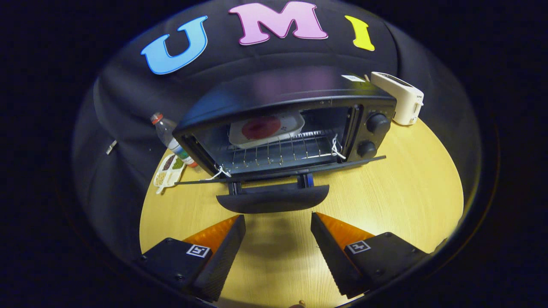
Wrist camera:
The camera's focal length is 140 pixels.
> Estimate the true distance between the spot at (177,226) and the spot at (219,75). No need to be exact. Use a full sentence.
The distance of the spot at (177,226) from the spot at (219,75) is about 632 millimetres.
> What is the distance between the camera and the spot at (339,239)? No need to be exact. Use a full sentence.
Looking through the camera, the spot at (339,239) is about 83 millimetres away.
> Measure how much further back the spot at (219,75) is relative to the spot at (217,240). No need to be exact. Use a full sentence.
The offset in depth of the spot at (219,75) relative to the spot at (217,240) is 368 millimetres.
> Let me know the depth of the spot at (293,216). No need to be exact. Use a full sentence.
Along the camera's viewing axis, the spot at (293,216) is 225 millimetres out.
